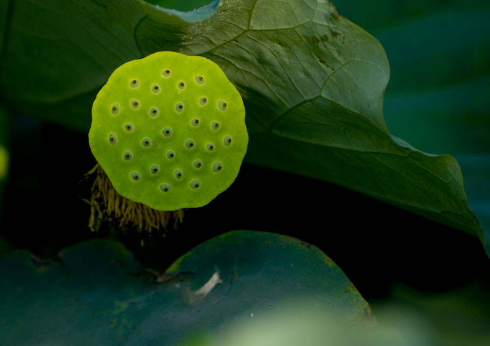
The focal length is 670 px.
Measured across, the lotus seed pod comes to 7 cm.
Along the camera's viewing axis, the lotus seed pod is 30 cm out.
